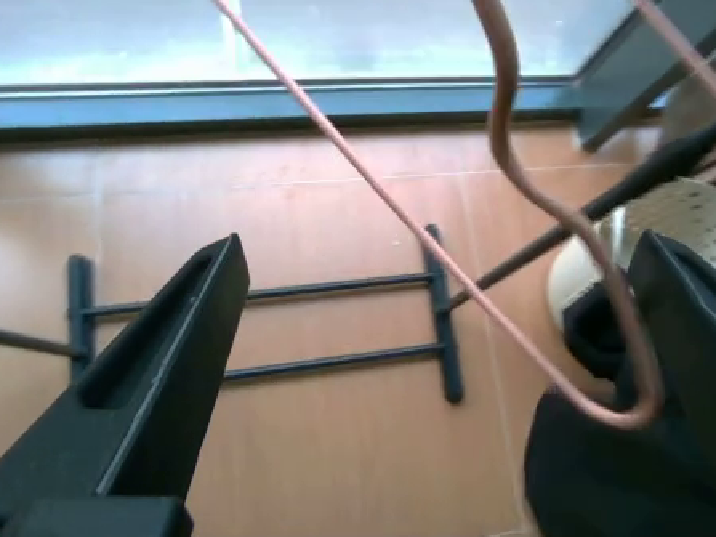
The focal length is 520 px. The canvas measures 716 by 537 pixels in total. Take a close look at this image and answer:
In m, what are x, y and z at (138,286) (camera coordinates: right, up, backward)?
(-0.448, -0.036, -1.119)

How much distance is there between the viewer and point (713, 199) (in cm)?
103.2

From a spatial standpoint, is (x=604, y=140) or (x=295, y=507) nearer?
(x=295, y=507)

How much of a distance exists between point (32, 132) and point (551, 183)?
3.895 feet

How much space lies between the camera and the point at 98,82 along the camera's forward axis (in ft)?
3.820

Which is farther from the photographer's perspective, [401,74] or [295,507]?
[401,74]

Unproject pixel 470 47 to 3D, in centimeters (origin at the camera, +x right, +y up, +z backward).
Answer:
(25.9, 50.9, -118.4)

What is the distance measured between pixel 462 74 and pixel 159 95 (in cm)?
70.5

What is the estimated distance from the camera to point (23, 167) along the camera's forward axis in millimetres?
1162

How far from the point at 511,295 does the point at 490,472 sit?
0.396 m

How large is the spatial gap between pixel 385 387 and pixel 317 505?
10.56 inches

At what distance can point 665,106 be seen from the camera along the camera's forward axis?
4.279 feet

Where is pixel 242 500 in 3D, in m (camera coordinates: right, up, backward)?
(-0.221, -0.452, -1.031)

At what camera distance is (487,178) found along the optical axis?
1.282 metres

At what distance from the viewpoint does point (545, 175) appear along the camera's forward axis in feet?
4.318

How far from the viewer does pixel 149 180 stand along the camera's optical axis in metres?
1.182

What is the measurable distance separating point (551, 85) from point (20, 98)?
4.023 ft

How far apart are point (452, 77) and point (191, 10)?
61.0 centimetres

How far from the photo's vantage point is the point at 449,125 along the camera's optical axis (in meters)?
1.307

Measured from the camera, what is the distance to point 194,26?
104.3cm

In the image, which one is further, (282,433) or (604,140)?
(604,140)
